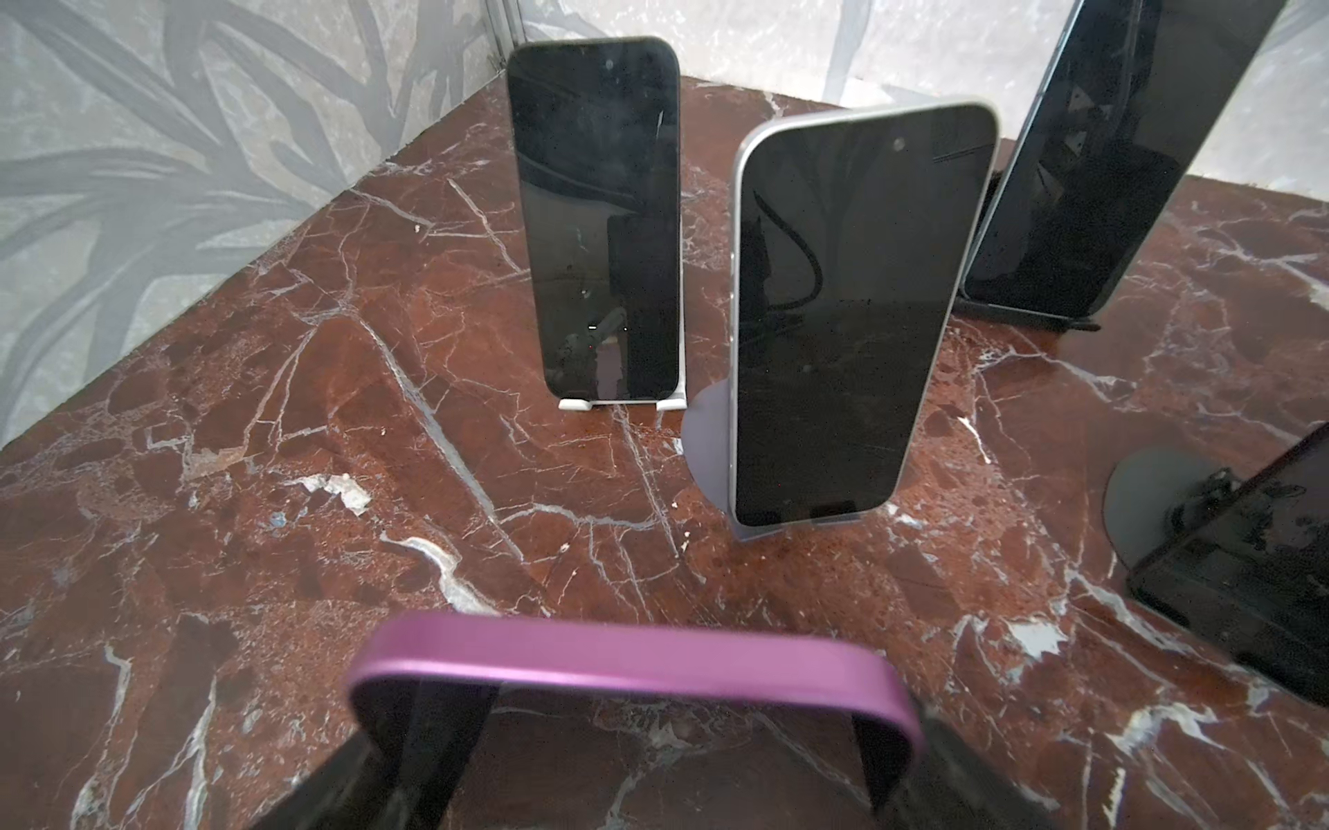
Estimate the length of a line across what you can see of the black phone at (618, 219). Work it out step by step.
Actual span ≈ 7.1 cm
Edge pixels: (525, 224), (679, 217)
Span in pixels = √((679 − 525)² + (224 − 217)²) = 154 px
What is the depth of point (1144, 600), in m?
0.192
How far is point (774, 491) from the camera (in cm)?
19.5
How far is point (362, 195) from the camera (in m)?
0.406
